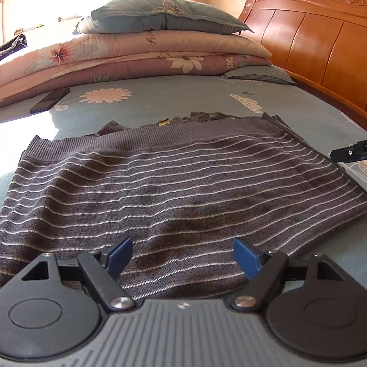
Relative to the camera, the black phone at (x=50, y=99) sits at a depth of 51 centimeters.
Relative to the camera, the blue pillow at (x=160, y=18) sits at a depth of 58 centimeters.
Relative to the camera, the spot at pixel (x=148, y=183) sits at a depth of 25 centimeters.
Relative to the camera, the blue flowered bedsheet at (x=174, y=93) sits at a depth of 56 centimeters.
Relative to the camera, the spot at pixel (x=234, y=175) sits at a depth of 28 centimeters.
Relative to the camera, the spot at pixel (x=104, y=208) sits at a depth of 22 centimeters.
